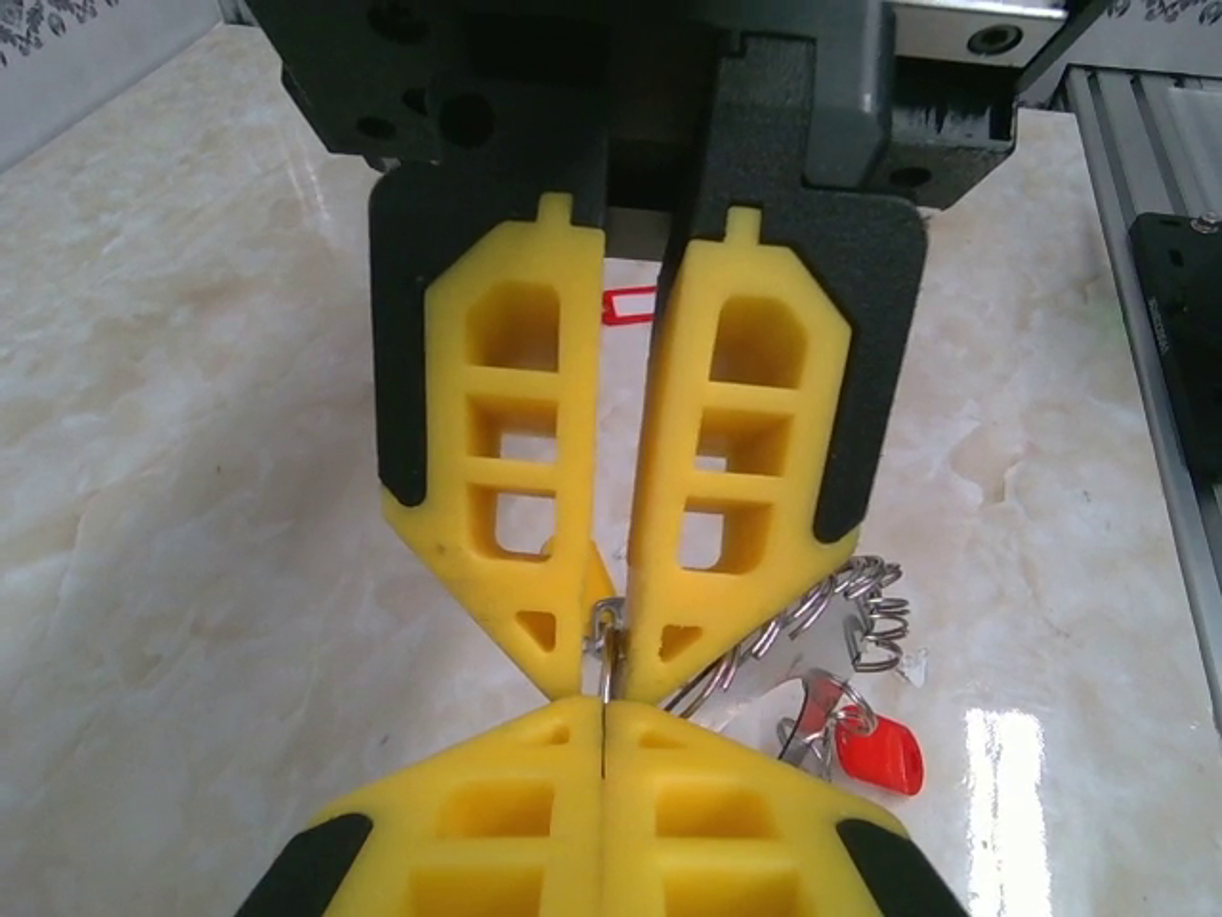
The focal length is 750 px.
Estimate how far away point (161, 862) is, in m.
0.236
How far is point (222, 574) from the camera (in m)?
0.303
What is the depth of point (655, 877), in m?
0.057
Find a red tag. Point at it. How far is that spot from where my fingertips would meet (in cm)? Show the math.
Where the fingertips would meet: at (604, 739), depth ≈ 9.4 cm
Red tag: at (879, 749), depth ≈ 23.6 cm
Forward = object depth − fingertip depth = 23.6 − 9.4 = 14.2 cm
Right of the fingertips ≈ 8.8 cm
Down from the fingertips ≈ 5.6 cm
Total distance = √(forward² + right² + down²) = √(14.2² + 8.8² + 5.6²) = 17.6 cm
